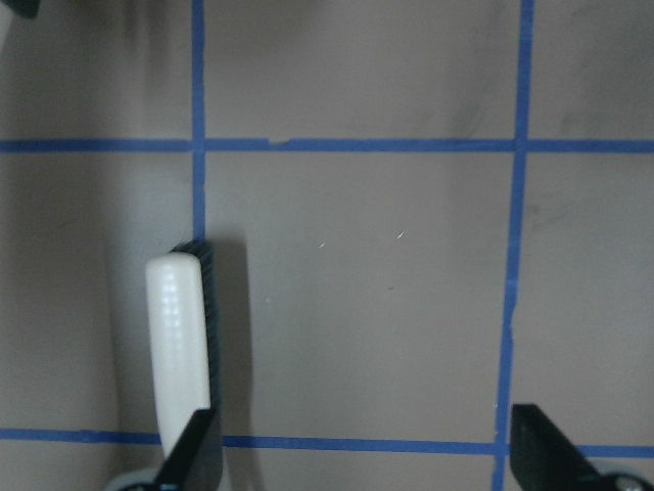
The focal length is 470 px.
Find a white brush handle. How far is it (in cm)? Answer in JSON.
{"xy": [174, 276], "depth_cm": 32.3}
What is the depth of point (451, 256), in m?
0.370
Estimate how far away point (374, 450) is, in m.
0.390
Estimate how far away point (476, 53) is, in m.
0.352
